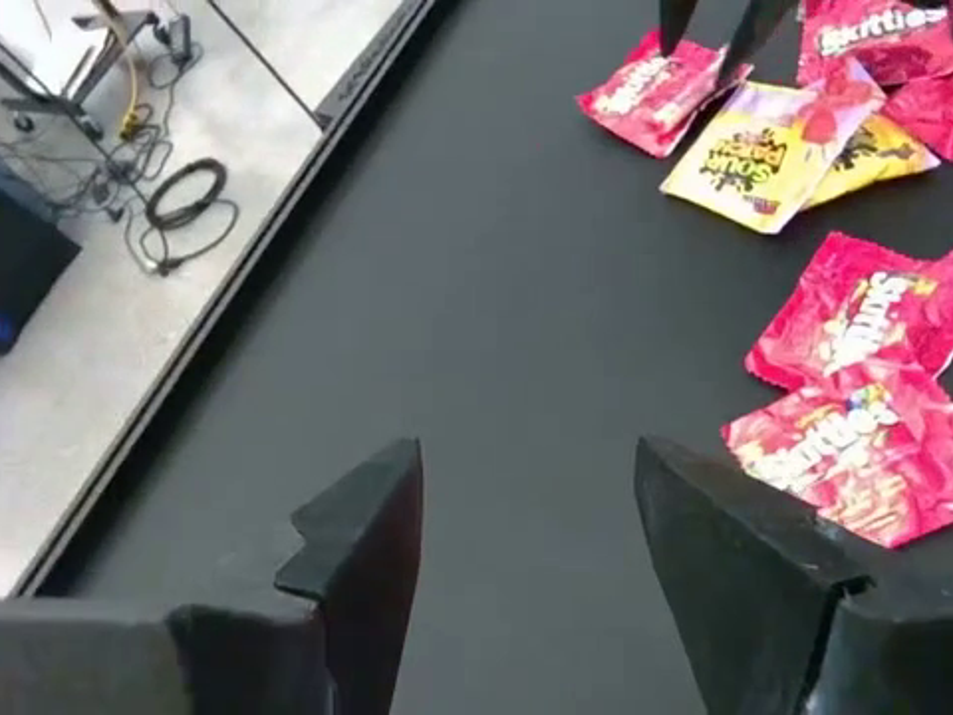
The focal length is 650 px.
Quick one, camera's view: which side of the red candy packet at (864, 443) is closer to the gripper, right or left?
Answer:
left
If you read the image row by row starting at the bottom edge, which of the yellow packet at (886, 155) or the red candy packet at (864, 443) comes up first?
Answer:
the red candy packet
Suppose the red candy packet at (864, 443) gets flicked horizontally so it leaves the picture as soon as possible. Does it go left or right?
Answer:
right
